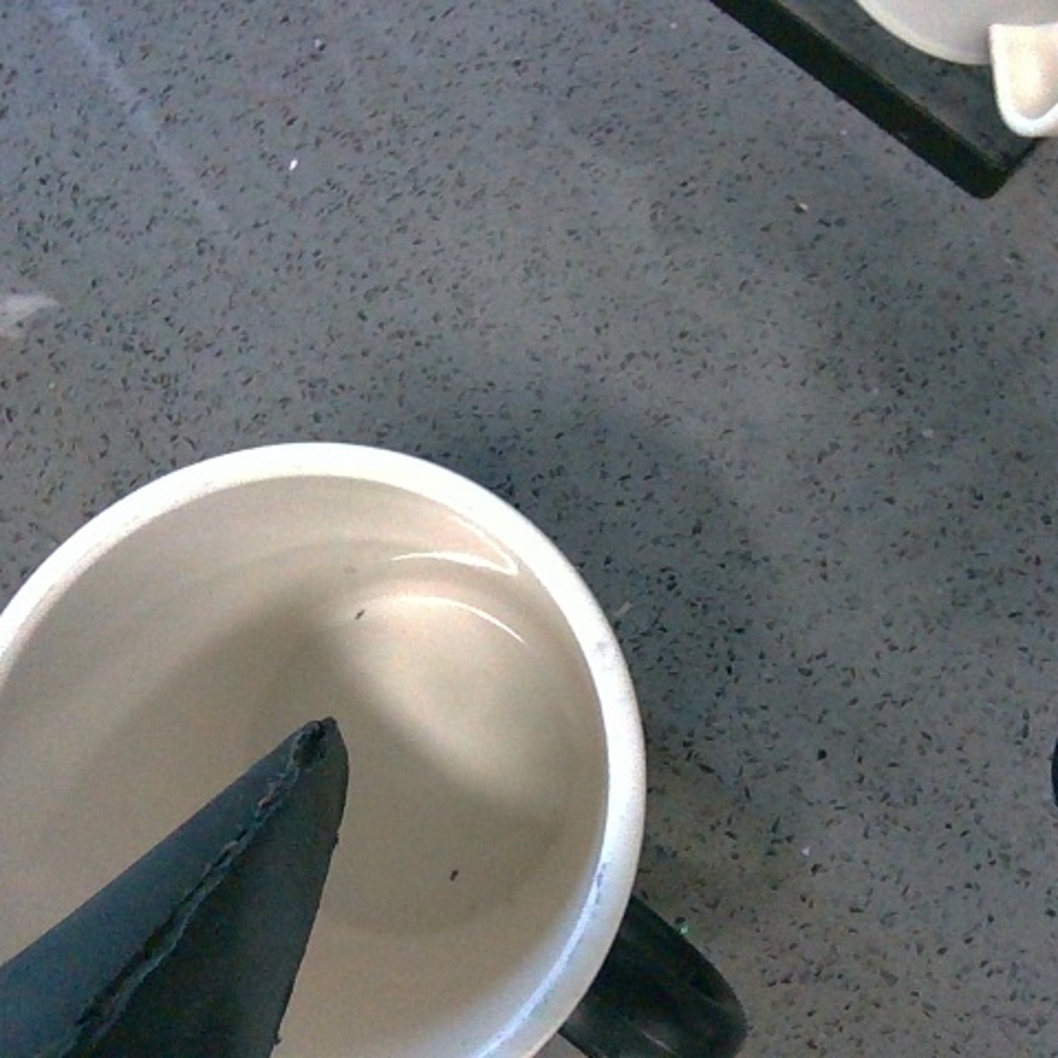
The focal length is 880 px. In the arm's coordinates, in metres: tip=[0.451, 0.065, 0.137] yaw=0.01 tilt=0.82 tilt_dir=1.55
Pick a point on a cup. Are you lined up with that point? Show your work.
Cup: at (521, 799)
Going straight down, the gripper lands at: (651, 749)
Offset right in the picture ≈ -0.022 m
Offset up in the picture ≈ -0.007 m
Picture right, in the arm's axes = (cos(yaw), sin(yaw)) = (cos(0.01), sin(0.01)) = (1.000, 0.010)
Picture up, in the arm's axes = (-sin(yaw), cos(yaw)) = (-0.010, 1.000)
Move = offset right × picture right + offset up × picture up = -0.022 × (1.000, 0.010) + (-0.007) × (-0.010, 1.000) = (-0.022, -0.007) m
Goal = tip + move = (0.451, 0.065) + (-0.022, -0.007) = (0.429, 0.058) m
Length of the move = √((-0.022)² + (-0.007)²) = 0.023 m
Lined up (within 0.02 m)? 0.023 ≥ 0.02, so no
